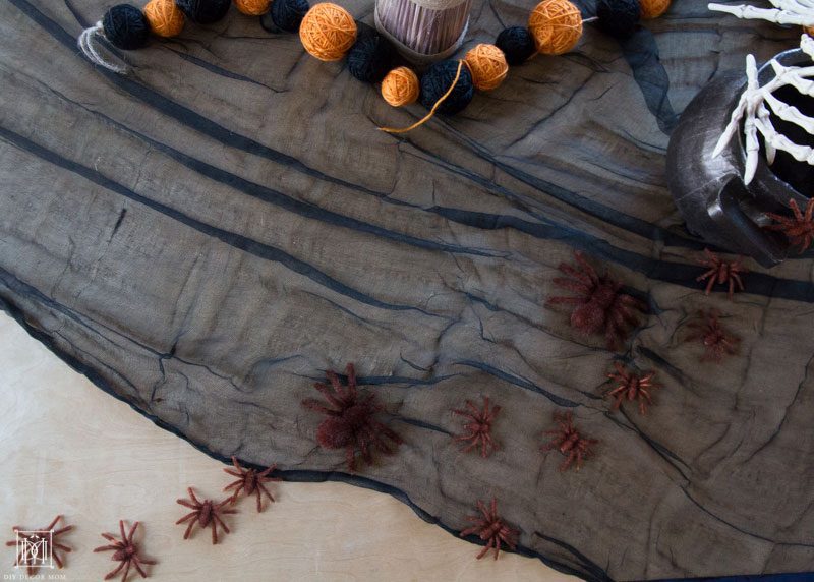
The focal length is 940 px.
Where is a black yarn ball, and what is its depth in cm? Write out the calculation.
Location: (369, 55)
Edges: (366, 24), (372, 81)
Apparent size = √((372 − 366)² + (81 − 24)²) = 57 px
True size ≈ 4.7 cm
Depth = focal length × true size ÷ apparent size = 940 × 4.7 ÷ 57 = 77.5 cm
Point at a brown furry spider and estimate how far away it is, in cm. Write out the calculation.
Location: (351, 420)
Edges: (321, 382), (386, 454)
Apparent size = √((386 − 321)² + (454 − 382)²) = 97 px
True size ≈ 7.7 cm
Depth = focal length × true size ÷ apparent size = 940 × 7.7 ÷ 97 = 74.6 cm
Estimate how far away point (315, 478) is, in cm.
75.8
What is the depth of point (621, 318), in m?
0.751
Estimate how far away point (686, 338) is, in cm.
76.0
